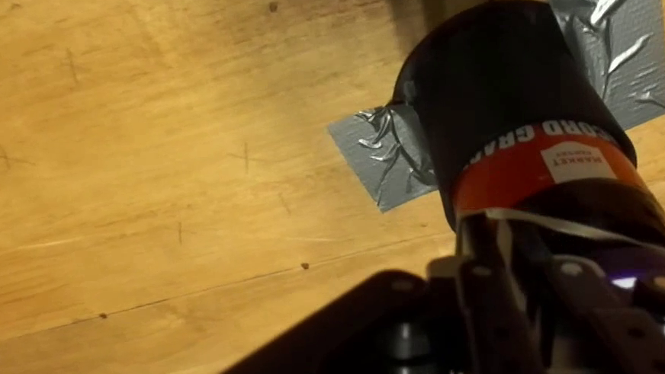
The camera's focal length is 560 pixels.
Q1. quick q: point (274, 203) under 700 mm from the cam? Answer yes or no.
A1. Yes.

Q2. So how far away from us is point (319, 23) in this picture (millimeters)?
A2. 240

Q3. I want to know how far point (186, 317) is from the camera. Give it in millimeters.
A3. 384

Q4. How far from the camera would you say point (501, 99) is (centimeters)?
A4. 21

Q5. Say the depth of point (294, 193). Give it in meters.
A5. 0.31

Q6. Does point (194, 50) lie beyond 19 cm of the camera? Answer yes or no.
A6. Yes.

